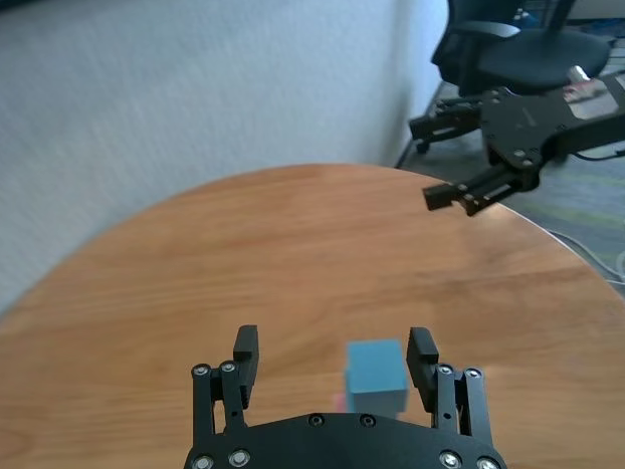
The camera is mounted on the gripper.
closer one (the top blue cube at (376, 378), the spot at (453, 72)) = The top blue cube at (376, 378)
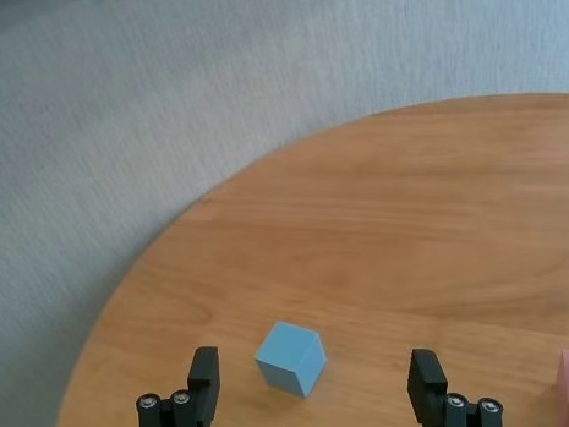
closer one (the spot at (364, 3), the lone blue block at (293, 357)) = The lone blue block at (293, 357)
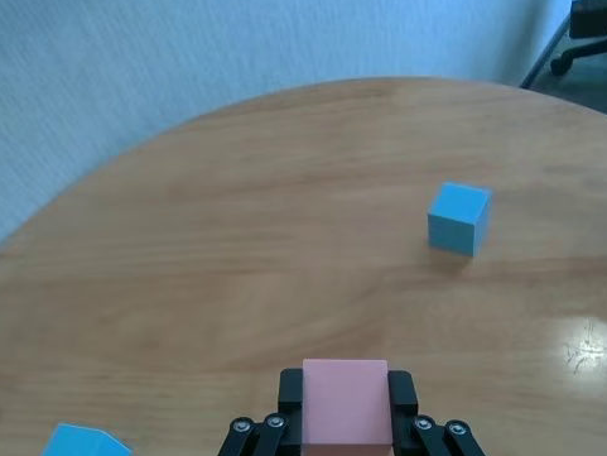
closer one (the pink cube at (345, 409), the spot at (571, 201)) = The pink cube at (345, 409)
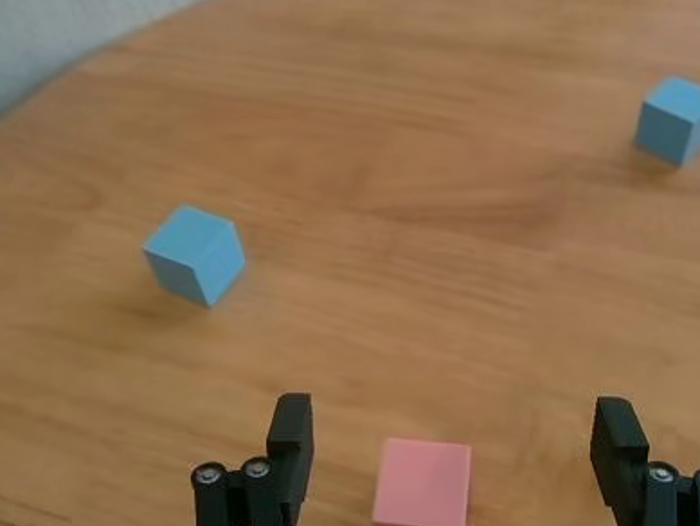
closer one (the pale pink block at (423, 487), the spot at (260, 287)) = The pale pink block at (423, 487)
